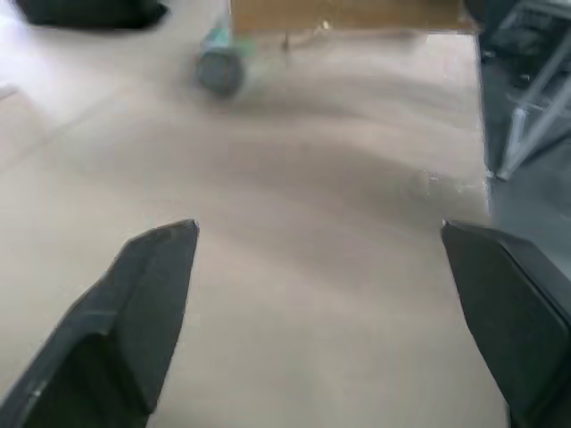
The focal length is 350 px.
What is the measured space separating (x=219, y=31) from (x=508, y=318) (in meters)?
0.318

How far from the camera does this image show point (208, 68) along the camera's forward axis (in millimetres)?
294

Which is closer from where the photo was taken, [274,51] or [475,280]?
[475,280]

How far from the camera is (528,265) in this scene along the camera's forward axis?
0.067m

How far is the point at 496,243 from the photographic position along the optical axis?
7.4 cm

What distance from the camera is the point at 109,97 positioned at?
29.5 cm

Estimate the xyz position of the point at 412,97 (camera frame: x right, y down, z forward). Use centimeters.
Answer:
(13.1, -12.3, 36.4)

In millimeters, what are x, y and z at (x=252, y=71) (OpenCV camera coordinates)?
(-33, -144, 351)

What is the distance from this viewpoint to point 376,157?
281 millimetres

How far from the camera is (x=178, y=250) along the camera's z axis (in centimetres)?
8.5

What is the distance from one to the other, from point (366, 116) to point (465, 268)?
0.857 ft

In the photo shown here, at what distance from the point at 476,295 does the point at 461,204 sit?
0.192m

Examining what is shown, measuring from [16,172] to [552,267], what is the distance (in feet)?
0.922

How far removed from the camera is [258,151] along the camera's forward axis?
0.267 meters

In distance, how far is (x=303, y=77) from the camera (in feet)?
1.181

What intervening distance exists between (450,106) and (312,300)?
0.289m

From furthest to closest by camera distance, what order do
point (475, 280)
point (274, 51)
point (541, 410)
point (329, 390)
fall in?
point (274, 51), point (329, 390), point (475, 280), point (541, 410)

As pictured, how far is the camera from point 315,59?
0.391 meters

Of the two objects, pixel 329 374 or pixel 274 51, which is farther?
pixel 274 51

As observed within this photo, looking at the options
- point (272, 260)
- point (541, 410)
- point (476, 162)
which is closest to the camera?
point (541, 410)

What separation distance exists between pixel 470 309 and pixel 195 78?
0.314 m

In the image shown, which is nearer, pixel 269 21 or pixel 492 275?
pixel 492 275

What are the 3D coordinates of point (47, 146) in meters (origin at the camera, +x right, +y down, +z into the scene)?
(-0.170, -0.049, 0.247)
